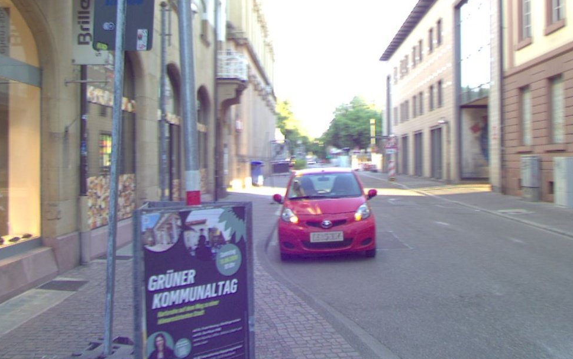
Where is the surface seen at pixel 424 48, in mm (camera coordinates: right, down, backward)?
(9586, -8776, -40484)

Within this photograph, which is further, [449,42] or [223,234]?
[449,42]

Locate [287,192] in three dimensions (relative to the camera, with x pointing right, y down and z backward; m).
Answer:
(0.01, 0.20, -10.04)

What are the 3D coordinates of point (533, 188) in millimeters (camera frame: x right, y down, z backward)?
(8476, 277, -20346)

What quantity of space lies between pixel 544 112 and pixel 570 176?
3.38 meters

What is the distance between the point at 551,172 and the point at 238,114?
1506 centimetres

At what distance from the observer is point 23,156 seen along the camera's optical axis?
25.1 feet

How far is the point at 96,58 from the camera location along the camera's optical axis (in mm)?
7778

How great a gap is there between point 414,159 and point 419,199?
2318cm

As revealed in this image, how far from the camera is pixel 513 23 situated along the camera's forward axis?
74.7 ft

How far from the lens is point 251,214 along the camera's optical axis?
53.4ft

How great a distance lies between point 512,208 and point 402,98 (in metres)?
33.4

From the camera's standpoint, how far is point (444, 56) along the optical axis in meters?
34.6

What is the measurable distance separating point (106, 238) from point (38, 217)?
1.94 meters

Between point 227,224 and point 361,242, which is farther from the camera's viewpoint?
point 227,224

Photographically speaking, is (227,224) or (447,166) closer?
(227,224)

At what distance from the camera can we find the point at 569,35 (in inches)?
711

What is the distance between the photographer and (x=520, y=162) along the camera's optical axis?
886 inches

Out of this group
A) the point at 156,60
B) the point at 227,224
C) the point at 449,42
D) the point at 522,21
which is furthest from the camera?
the point at 449,42

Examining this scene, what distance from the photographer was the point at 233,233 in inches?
470

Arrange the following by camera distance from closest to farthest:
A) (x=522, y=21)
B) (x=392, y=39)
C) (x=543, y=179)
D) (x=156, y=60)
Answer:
(x=156, y=60)
(x=543, y=179)
(x=522, y=21)
(x=392, y=39)

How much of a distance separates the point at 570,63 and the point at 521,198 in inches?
192

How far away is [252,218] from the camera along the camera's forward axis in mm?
15232
